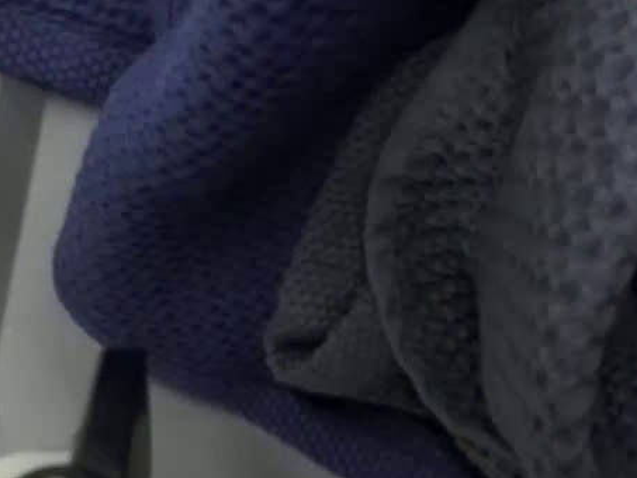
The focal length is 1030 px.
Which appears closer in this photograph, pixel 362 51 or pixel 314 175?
pixel 362 51

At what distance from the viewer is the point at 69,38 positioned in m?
0.25

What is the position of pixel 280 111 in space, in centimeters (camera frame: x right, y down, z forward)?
(-0.7, -2.3, 18.4)

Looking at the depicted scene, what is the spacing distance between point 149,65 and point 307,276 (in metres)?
0.06

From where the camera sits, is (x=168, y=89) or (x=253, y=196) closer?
(x=168, y=89)

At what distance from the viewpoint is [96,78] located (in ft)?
0.83

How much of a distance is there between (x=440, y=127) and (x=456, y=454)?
0.368ft

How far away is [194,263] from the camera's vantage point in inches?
9.46

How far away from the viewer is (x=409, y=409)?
0.837 feet

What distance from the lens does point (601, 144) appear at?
0.487ft

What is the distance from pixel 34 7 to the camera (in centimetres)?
24.1

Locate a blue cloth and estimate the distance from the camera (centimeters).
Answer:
(224, 197), 21.8 centimeters

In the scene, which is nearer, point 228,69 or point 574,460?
point 574,460

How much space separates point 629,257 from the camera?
0.14m

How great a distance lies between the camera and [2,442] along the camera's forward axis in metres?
0.30

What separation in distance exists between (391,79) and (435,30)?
15mm

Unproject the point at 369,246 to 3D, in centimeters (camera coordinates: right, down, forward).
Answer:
(1.0, 0.2, 21.6)

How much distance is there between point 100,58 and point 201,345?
7.5 centimetres
